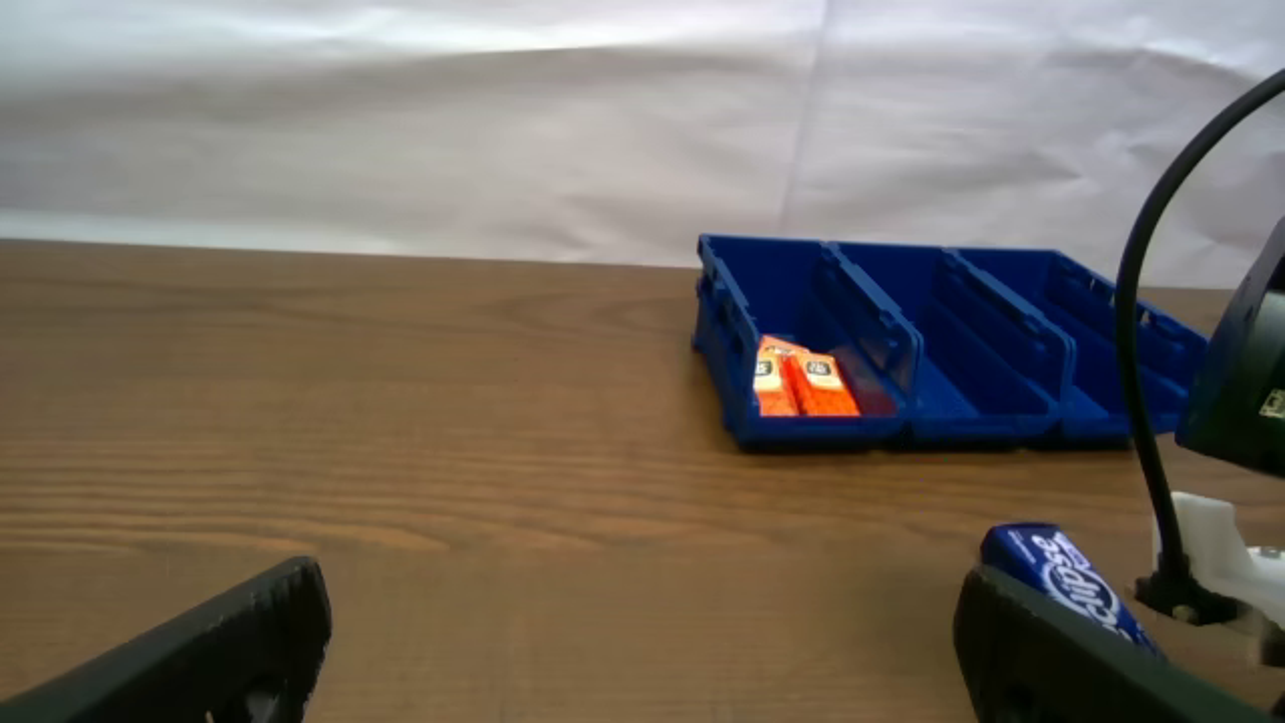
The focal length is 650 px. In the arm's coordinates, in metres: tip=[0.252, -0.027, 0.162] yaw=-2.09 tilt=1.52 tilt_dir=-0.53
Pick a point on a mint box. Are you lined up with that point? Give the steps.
Mint box: at (1061, 579)
Spot straight below the gripper: below the picture
Offset right in the picture ≈ 0.202 m
Offset up in the picture ≈ 0.152 m
Picture right, in the arm's axes = (cos(yaw), sin(yaw)) = (cos(-2.09), sin(-2.09)) = (-0.496, -0.868)
Picture up, in the arm's axes = (-sin(yaw), cos(yaw)) = (0.868, -0.496)
Move = offset right · picture right + offset up · picture up = 0.202 · (-0.496, -0.868) + 0.152 · (0.868, -0.496) = (0.032, -0.251) m
Target = tip + move = (0.252, -0.027) + (0.032, -0.251) = (0.284, -0.278) m
Length of the move = √(0.032² + (-0.251)²) = 0.253 m
Lined up (within 0.02 m)? 0.253 ≥ 0.02, so no
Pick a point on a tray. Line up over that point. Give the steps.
Tray: at (806, 302)
Spot straight below the gripper: below the picture
Offset right in the picture ≈ 0.122 m
Offset up in the picture ≈ 0.393 m
Picture right, in the arm's axes = (cos(yaw), sin(yaw)) = (cos(-2.09), sin(-2.09)) = (-0.496, -0.868)
Picture up, in the arm's axes = (-sin(yaw), cos(yaw)) = (0.868, -0.496)
Move = offset right · picture right + offset up · picture up = 0.122 · (-0.496, -0.868) + 0.393 · (0.868, -0.496) = (0.281, -0.301) m
Target = tip + move = (0.252, -0.027) + (0.281, -0.301) = (0.533, -0.328) m
Length of the move = √(0.281² + (-0.301)²) = 0.412 m
Lined up to begin with (within 0.02 m)? 0.412 ≥ 0.02, so no
